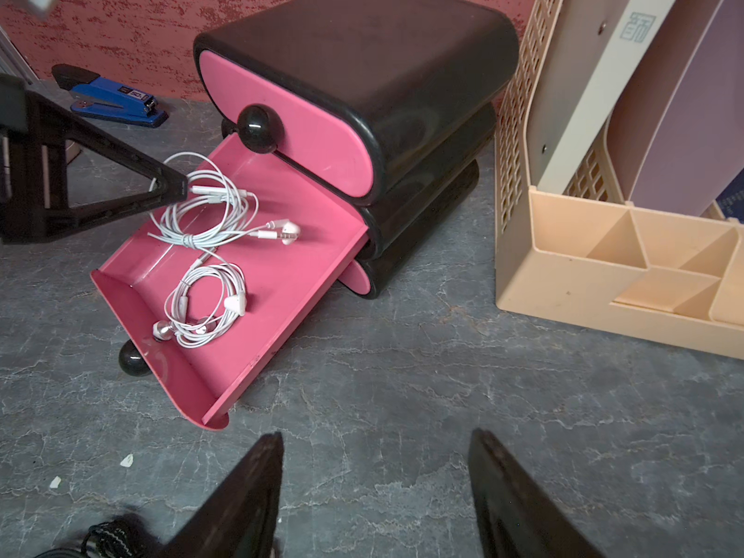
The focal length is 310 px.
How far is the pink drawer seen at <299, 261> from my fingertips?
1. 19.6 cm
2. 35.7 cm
1

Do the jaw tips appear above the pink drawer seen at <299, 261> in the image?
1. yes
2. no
2

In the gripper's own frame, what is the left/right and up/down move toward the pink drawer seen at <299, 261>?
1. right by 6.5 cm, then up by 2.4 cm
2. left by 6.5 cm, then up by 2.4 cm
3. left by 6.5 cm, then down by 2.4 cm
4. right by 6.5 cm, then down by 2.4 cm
3

